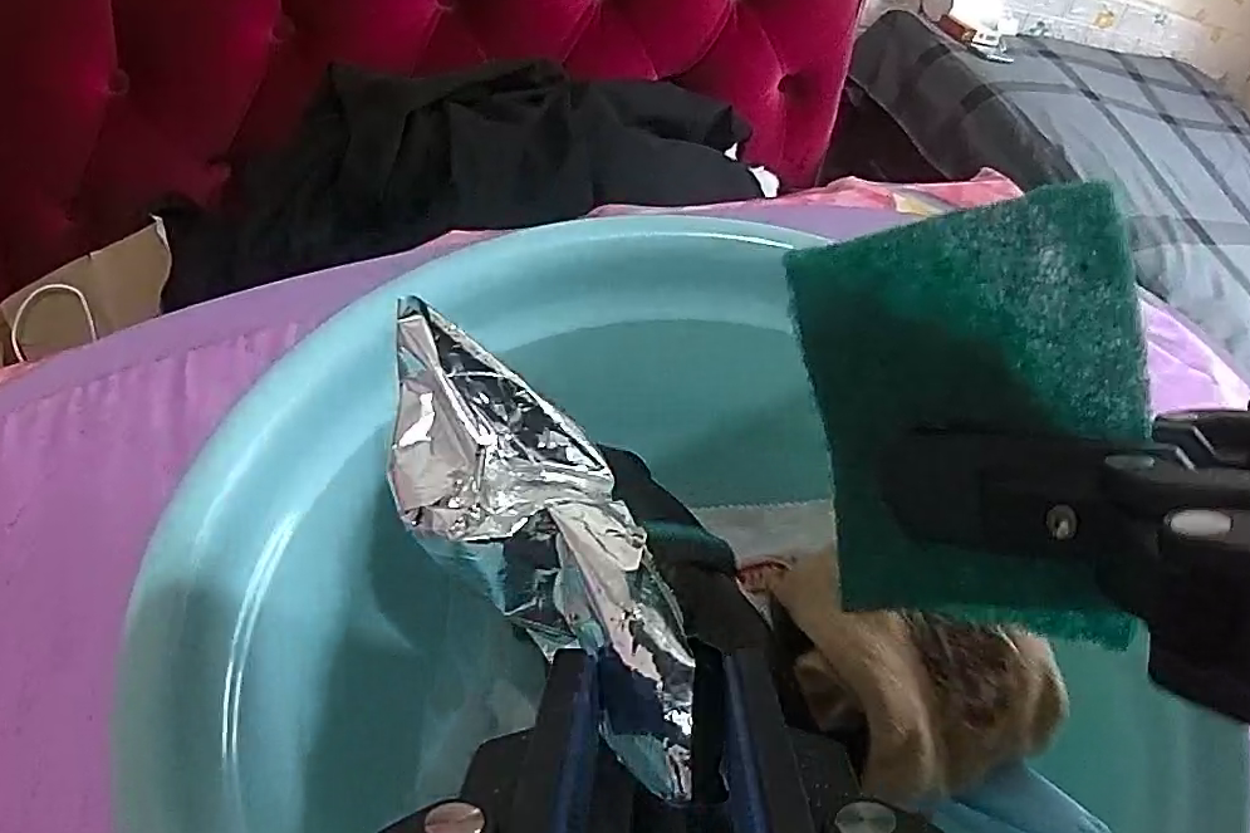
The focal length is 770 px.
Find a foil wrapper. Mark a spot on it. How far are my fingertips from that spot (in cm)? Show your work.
Where the fingertips would meet: pixel (649, 677), depth ≈ 13.1 cm
Foil wrapper: pixel (494, 476), depth ≈ 12.3 cm
Ahead = object depth − fingertip depth = 12.3 − 13.1 = -0.8 cm
Right of the fingertips ≈ -2.5 cm
Down from the fingertips ≈ -3.5 cm
Total distance = √(ahead² + right² + down²) = √((-0.8)² + (-2.5)² + (-3.5)²) = 4.4 cm
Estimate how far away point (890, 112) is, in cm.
107.4
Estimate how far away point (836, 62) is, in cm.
92.5
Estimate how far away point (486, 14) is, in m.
0.72
